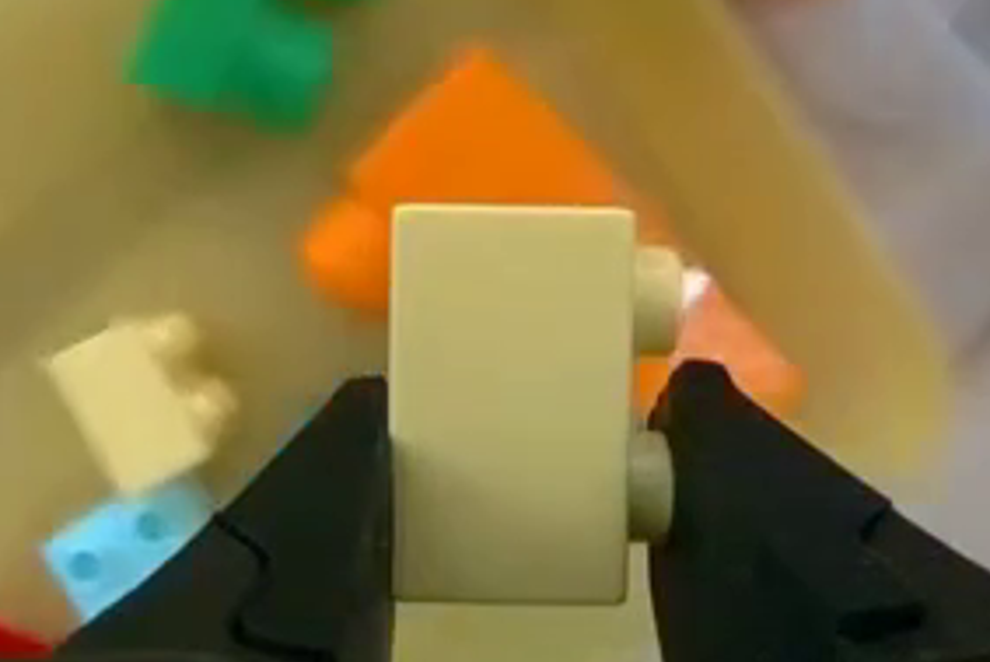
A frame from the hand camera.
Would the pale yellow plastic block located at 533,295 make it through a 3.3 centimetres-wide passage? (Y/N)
Y.
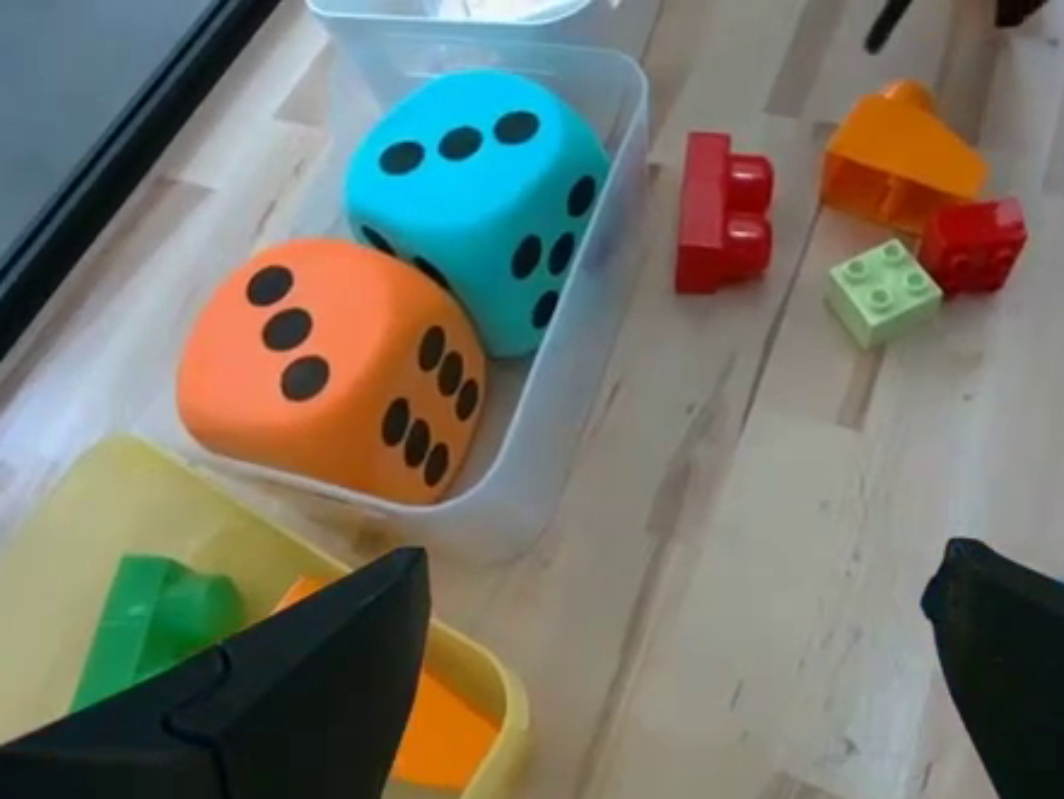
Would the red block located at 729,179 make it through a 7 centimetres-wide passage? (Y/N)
Y.
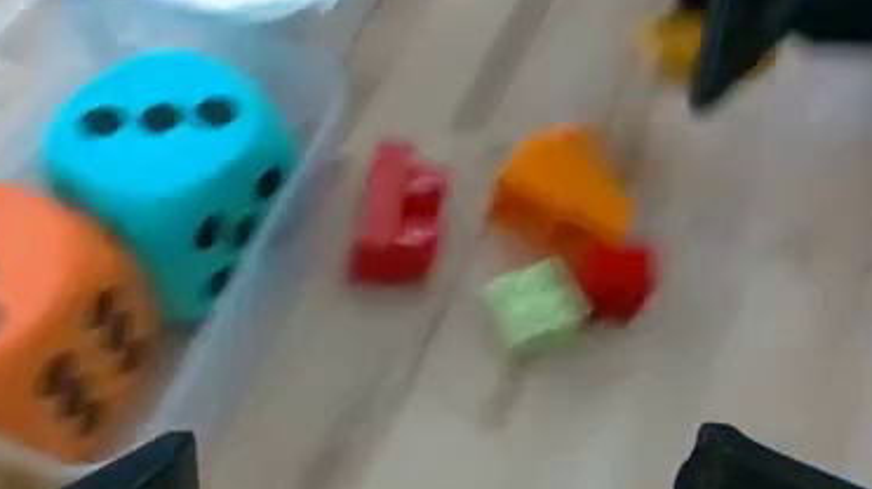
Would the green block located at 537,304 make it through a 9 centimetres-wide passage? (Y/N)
Y.
